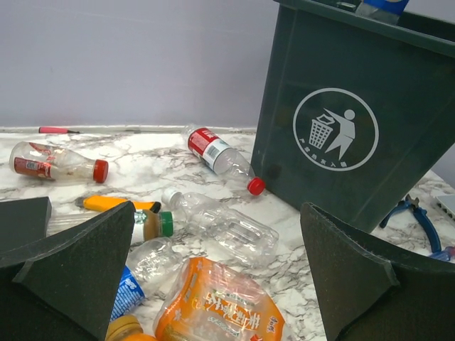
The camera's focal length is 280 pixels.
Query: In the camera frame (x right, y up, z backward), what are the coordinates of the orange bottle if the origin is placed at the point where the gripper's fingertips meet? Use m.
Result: [-0.109, -0.152, -0.156]
